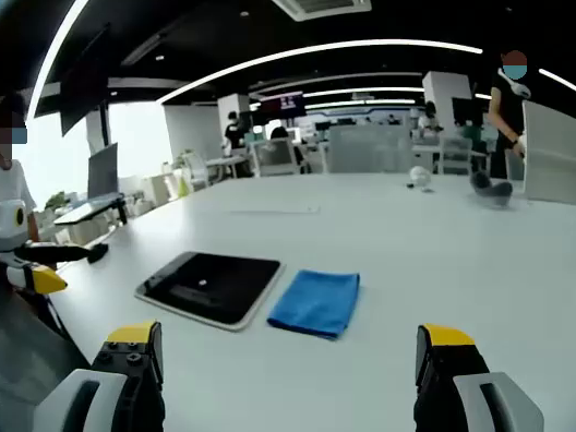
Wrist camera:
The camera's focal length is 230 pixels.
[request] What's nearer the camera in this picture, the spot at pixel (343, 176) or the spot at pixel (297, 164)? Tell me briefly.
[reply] I'd say the spot at pixel (343, 176).
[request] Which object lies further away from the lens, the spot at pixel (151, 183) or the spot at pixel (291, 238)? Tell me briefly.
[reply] That would be the spot at pixel (151, 183).
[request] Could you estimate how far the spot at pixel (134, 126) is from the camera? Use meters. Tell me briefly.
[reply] The depth is 4.17 m.
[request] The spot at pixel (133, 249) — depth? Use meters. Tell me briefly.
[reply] Its depth is about 0.51 m.
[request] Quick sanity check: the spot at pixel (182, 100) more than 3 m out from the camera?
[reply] yep
